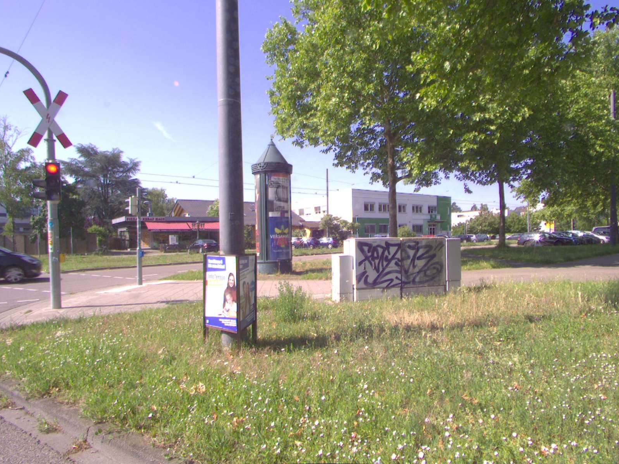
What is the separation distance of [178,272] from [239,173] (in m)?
14.1

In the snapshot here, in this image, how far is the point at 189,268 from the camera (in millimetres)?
19067

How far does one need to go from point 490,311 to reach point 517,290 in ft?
7.19

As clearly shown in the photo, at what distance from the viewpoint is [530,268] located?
50.9 feet

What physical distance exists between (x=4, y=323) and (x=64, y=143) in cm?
390

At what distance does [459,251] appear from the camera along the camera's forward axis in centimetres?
901

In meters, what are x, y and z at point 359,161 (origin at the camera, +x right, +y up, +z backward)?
(3.48, 4.67, -26.21)

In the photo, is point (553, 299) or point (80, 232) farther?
point (80, 232)

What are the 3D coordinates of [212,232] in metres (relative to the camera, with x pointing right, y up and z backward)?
(-13.04, -0.05, -51.75)

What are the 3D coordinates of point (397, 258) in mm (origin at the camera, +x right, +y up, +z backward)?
(2030, -598, -8667)

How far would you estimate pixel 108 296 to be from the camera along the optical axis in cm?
1048

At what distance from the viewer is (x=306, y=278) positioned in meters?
14.8

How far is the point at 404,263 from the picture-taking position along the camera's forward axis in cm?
874

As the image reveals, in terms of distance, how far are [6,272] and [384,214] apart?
204 ft

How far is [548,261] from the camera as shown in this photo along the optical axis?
1738 cm

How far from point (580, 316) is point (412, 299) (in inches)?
112

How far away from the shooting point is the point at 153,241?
47.9m

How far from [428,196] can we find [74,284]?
7321 cm

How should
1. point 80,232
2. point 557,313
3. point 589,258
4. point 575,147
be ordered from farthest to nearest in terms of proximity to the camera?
point 80,232 → point 575,147 → point 589,258 → point 557,313

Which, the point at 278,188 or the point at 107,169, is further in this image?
the point at 107,169

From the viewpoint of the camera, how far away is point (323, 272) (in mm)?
15761

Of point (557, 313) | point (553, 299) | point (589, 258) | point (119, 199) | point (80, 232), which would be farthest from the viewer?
point (119, 199)
